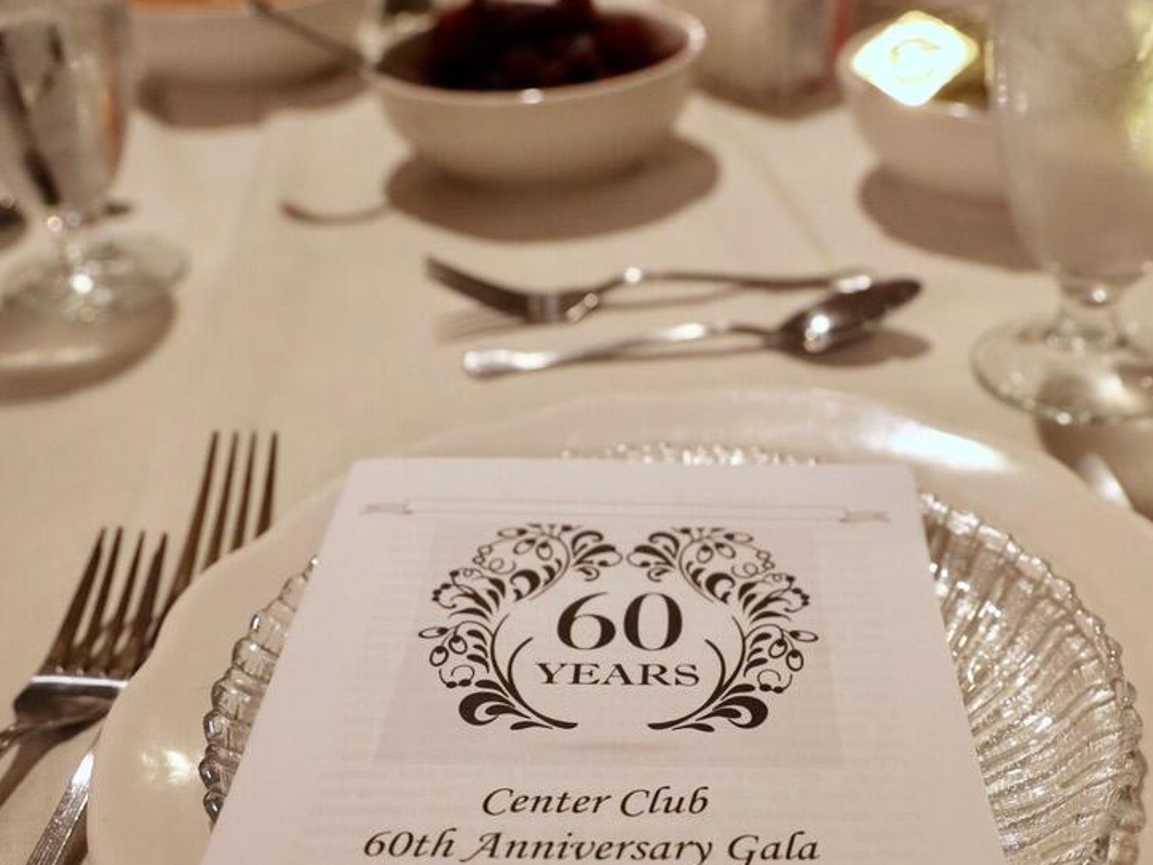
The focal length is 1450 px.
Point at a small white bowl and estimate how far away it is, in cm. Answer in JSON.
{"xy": [550, 118], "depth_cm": 57.0}
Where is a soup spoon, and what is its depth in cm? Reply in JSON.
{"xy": [784, 337], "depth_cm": 49.9}
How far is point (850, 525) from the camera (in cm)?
34.5
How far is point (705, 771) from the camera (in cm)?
28.7
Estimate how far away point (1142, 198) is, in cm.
43.5
